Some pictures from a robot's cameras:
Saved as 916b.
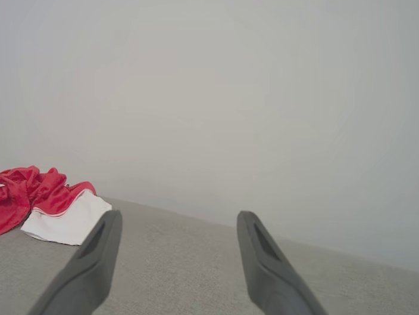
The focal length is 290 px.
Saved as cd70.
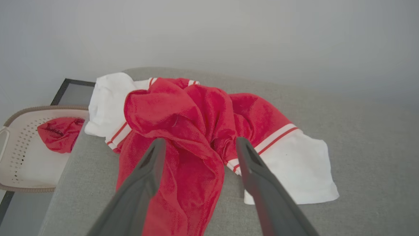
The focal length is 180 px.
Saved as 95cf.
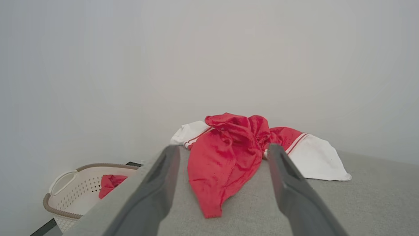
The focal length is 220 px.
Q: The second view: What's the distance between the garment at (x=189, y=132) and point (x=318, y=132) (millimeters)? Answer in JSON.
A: {"result_mm": 237}
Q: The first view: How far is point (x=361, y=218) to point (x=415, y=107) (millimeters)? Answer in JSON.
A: {"result_mm": 214}
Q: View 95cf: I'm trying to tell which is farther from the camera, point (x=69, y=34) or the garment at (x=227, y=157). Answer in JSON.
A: {"result": "point (x=69, y=34)"}
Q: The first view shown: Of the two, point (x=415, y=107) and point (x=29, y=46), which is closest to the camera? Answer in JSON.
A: {"result": "point (x=415, y=107)"}
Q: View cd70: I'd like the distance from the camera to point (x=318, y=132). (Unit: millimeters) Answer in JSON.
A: {"result_mm": 316}
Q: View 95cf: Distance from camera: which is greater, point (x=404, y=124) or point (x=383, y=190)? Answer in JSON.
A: {"result": "point (x=404, y=124)"}
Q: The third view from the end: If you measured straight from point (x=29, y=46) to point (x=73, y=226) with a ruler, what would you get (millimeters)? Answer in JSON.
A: {"result_mm": 572}
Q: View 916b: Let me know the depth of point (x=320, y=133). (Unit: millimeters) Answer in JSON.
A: {"result_mm": 567}
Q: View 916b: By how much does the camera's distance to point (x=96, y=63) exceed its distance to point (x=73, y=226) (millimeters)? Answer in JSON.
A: {"result_mm": 258}
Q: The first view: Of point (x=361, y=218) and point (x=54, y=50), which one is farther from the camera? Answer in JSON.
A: {"result": "point (x=54, y=50)"}
